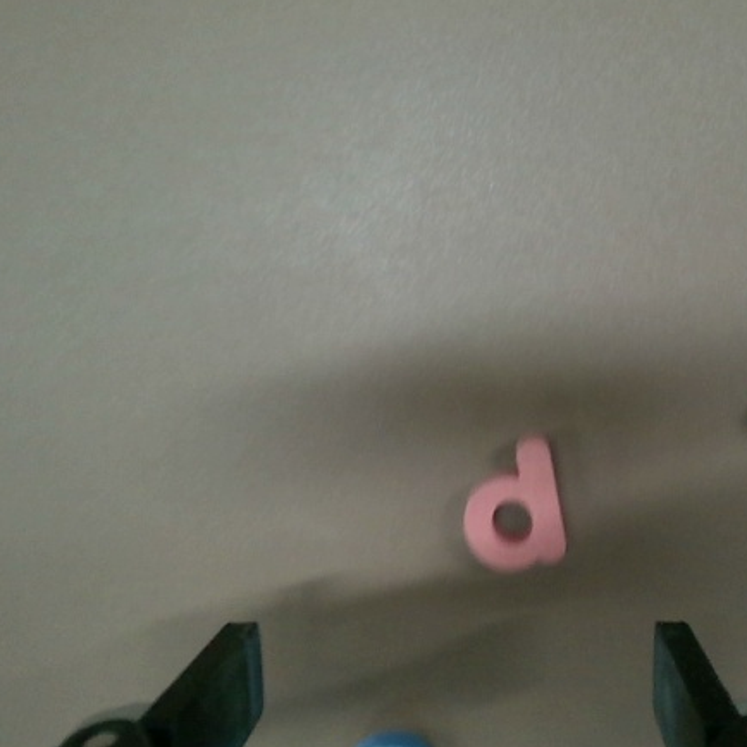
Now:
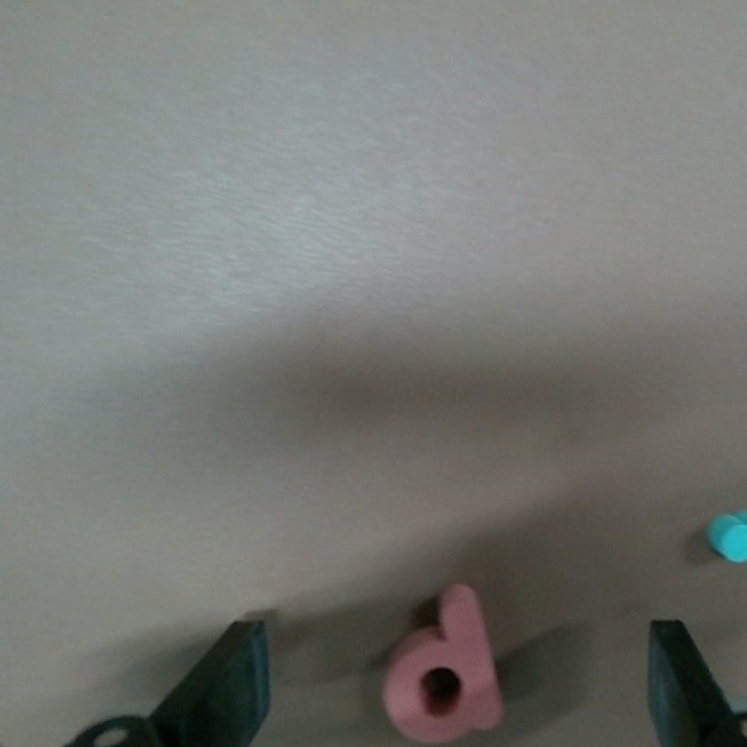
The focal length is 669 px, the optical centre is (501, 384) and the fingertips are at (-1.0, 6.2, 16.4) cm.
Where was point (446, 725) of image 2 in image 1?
[518, 552]
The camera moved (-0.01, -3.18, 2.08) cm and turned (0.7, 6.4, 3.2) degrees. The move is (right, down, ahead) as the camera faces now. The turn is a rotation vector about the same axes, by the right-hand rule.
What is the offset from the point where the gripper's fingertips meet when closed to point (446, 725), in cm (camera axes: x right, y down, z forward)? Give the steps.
Same point in image 1: (518, 552)
Lens distortion: small
With the camera's turn undone = (518, 552) rotated by (-0.7, -6.4, -3.2) degrees = (453, 562)
Shift in y = 562 - 725 = -163 px
Pixels from centre = 562 - 384 = 178 px
Depth = (focal length * move down - pixels from centre * move ahead) / shift = (669 * (-3.18) - 178 * 2.08) / (-163) = (-2127.42 - 370.24) / (-163) = -2497.66 / (-163) = 15.3 cm
Right of the camera = (x - centre x) * depth / focal length = (446 - 501) * 15.3 / 669 = -1.3 cm
Down from the camera = (y - centre y) * depth / focal length = (725 - 384) * 15.3 / 669 = 7.8 cm
Offset = (right, down, depth) - fingertips = (-1.3, 7.8, 15.3) - (-1.0, 6.2, 16.4) = (-0.3, 1.6, -1.1) cm
Between the fingers? maybe
